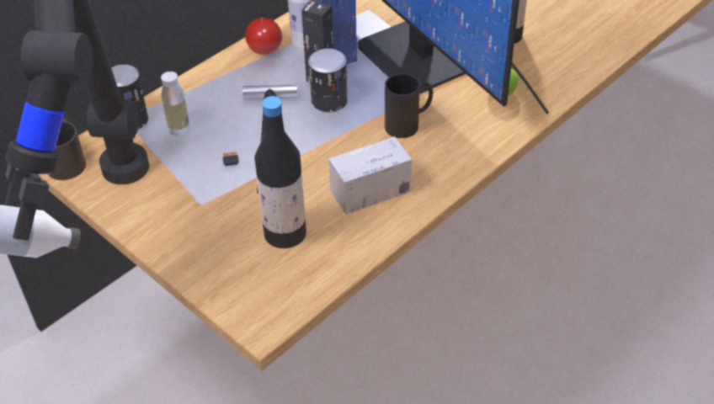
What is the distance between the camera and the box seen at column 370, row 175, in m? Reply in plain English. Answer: The camera is 1.73 metres from the box seen at column 370, row 175.
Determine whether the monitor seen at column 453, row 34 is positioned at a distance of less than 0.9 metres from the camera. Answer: No.
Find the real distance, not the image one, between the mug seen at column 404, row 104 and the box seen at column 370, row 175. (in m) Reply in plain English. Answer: Around 0.20 metres, point to point.
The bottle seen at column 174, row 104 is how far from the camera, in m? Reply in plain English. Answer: 1.88 metres, roughly.
